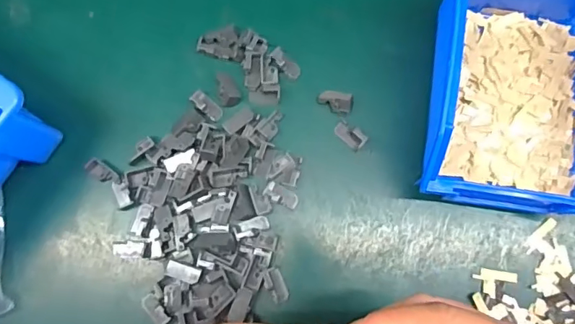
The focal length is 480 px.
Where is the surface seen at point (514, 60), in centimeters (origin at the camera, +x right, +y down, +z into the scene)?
(14.5, -6.5, 30.6)

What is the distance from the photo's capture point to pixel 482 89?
0.304 metres

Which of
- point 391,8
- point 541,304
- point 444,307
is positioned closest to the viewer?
point 444,307

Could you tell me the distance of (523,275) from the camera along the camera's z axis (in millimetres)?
295

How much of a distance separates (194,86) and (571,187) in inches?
9.58

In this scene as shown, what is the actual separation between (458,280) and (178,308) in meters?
0.172

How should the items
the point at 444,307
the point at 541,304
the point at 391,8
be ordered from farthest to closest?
the point at 391,8, the point at 541,304, the point at 444,307

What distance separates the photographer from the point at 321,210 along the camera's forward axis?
304mm

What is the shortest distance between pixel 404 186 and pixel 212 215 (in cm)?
12.2

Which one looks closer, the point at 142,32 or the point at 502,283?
the point at 502,283

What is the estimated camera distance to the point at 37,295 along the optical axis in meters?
0.302

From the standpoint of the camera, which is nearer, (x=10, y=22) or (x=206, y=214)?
(x=206, y=214)

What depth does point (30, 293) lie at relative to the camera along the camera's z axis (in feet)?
0.991

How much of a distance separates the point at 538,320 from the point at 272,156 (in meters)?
0.189

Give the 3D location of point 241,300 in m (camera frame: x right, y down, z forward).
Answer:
(-0.027, 0.082, 0.285)

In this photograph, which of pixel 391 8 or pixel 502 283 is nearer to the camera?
pixel 502 283

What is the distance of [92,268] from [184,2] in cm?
18.7

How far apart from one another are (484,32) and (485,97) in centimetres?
4.7

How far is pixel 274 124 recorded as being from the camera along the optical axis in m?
0.309

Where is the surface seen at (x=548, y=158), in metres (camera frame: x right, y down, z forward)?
(0.160, -0.002, 0.293)

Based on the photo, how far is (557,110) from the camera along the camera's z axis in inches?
11.60

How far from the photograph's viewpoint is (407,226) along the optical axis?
0.989ft

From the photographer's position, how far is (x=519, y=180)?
0.959 feet
